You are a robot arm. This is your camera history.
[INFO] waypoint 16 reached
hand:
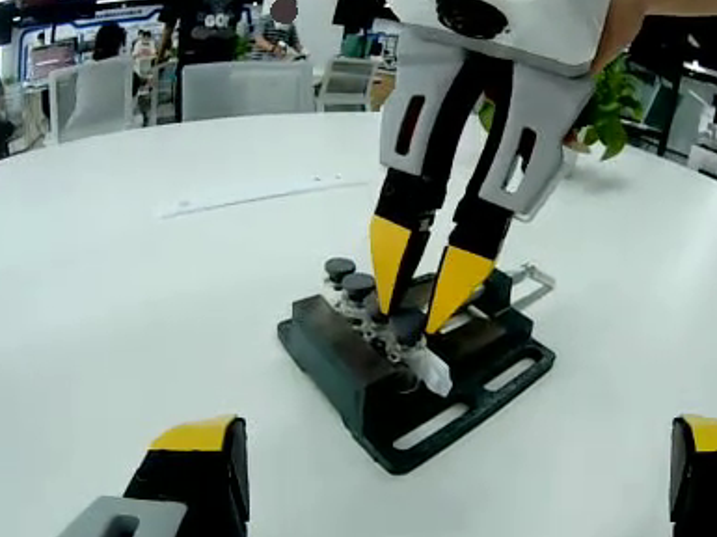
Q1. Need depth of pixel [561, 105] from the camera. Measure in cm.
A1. 12.6

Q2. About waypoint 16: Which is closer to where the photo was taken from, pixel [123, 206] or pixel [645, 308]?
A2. pixel [645, 308]

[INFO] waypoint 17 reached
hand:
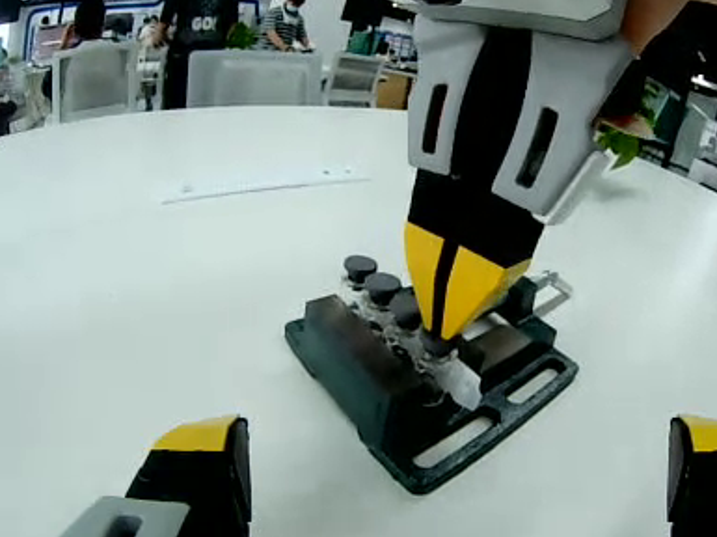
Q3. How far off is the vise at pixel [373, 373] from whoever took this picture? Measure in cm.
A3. 17.9

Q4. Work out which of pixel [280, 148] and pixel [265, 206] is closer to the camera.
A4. pixel [265, 206]

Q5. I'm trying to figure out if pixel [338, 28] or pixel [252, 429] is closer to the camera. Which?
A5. pixel [252, 429]

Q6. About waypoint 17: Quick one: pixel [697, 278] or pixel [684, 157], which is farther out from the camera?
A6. pixel [684, 157]

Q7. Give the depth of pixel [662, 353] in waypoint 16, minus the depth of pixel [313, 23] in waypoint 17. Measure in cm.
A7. -442.4

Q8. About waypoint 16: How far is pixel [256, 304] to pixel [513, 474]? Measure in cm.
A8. 22.3

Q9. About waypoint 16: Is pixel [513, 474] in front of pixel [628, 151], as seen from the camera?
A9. Yes.

